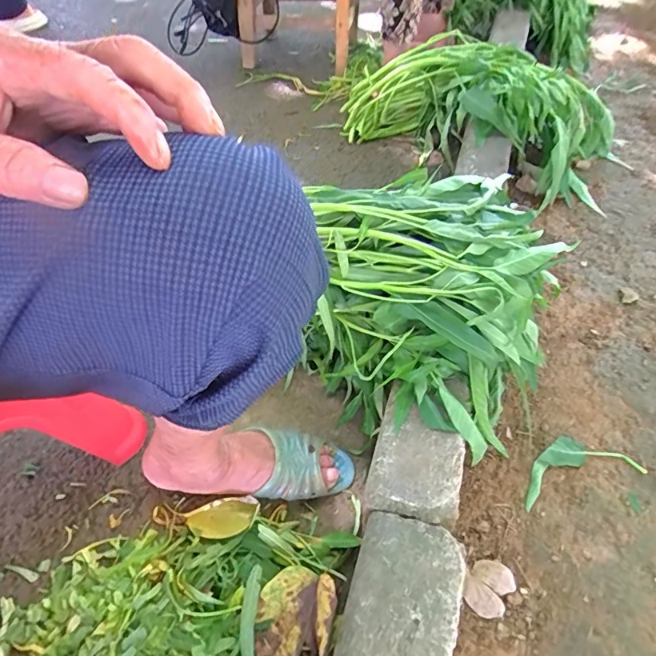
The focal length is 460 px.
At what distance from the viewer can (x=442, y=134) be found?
3.178ft

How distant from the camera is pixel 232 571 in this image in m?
0.482

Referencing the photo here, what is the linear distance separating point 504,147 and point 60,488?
82.5 cm

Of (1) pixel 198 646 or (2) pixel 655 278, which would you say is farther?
(2) pixel 655 278

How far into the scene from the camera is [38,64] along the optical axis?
0.171 m

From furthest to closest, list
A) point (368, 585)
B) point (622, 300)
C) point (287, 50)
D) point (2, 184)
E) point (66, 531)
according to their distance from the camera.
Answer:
1. point (287, 50)
2. point (622, 300)
3. point (66, 531)
4. point (368, 585)
5. point (2, 184)

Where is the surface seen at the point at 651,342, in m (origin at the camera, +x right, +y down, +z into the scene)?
(0.475, 0.022, 0.678)

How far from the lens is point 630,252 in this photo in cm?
80.7

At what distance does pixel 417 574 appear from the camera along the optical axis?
1.269ft

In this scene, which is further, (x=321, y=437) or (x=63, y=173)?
(x=321, y=437)

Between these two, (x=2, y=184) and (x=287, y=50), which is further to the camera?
(x=287, y=50)

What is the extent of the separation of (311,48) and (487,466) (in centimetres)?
126.1

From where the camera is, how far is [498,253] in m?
0.505

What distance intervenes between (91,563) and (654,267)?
0.935m

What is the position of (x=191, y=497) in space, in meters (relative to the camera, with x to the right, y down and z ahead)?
(-0.164, 0.204, 0.556)

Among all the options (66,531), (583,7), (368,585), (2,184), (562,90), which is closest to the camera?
(2,184)

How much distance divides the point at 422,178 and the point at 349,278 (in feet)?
0.494

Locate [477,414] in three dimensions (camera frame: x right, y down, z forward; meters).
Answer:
(0.151, 0.087, 0.466)

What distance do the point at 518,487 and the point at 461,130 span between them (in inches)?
26.96

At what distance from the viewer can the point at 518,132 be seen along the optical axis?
828 mm

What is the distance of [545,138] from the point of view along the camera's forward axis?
0.854 meters

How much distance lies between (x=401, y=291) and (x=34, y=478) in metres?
0.504

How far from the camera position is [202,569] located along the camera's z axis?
48.8cm
